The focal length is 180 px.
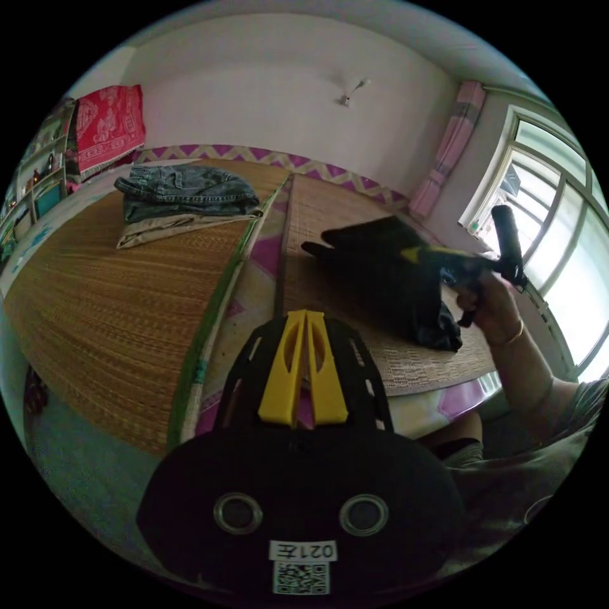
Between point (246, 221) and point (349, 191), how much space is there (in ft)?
5.358

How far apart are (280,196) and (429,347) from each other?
0.954 m

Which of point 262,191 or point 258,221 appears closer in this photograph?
point 258,221

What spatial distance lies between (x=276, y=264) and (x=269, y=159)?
185.5cm

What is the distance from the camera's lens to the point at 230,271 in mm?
355

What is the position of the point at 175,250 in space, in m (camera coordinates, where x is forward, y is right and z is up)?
(0.344, -0.312, 0.140)

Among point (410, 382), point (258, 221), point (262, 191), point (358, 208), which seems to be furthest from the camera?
point (358, 208)

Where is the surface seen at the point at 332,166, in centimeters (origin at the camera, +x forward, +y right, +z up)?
(161.9, 27.7, 159.6)

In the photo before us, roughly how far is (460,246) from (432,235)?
0.341m

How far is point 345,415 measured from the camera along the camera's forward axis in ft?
0.200

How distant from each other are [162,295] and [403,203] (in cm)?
265.6

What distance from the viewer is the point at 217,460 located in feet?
0.130

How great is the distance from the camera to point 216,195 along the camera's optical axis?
1.341 ft

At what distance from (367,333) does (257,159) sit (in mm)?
2106

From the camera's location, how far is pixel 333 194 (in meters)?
1.258

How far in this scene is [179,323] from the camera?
244 mm

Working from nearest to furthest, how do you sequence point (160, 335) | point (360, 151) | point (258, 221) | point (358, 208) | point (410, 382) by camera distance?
point (160, 335) < point (410, 382) < point (258, 221) < point (358, 208) < point (360, 151)

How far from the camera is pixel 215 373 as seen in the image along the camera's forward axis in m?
0.233

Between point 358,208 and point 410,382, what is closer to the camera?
point 410,382

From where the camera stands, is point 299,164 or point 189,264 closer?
point 189,264

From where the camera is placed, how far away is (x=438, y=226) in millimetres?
1593

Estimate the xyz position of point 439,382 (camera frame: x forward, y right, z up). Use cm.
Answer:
(32.4, 29.9, -16.4)

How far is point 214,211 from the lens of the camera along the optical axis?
425mm
